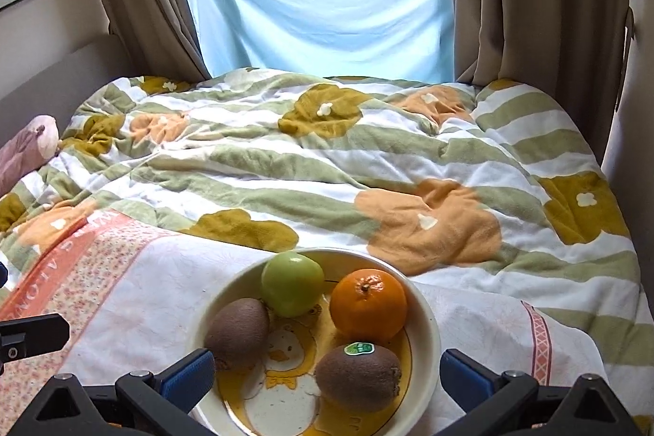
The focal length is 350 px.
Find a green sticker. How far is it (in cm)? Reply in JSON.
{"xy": [357, 348], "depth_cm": 24.1}
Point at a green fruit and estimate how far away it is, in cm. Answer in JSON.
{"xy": [291, 277], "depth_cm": 28.6}
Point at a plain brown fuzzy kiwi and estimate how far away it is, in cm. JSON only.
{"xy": [239, 331], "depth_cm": 26.6}
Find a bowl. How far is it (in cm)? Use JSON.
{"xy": [241, 399], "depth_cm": 26.4}
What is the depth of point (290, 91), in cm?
100.3
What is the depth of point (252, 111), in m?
0.988
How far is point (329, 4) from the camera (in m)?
1.118
